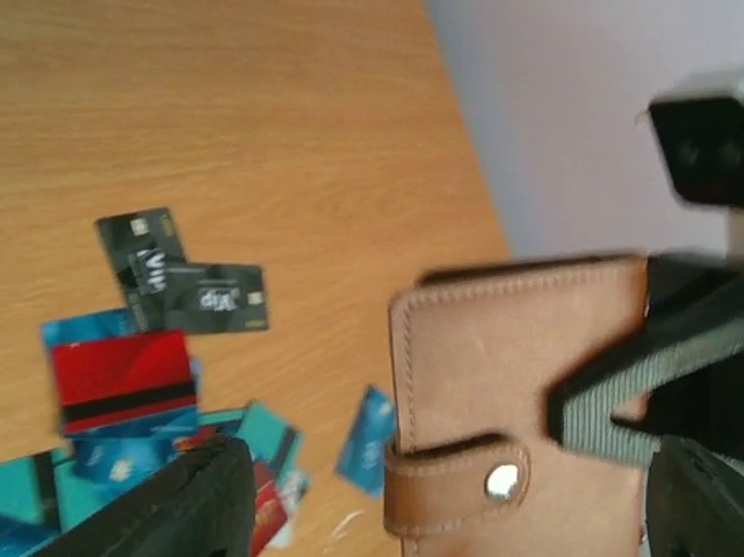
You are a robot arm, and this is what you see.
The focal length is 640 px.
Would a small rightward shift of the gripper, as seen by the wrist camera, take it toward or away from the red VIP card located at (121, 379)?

away from

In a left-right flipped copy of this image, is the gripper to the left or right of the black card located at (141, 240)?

left

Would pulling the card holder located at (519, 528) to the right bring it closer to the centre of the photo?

no

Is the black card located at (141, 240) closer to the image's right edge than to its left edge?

no

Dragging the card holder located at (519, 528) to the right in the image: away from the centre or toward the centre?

away from the centre

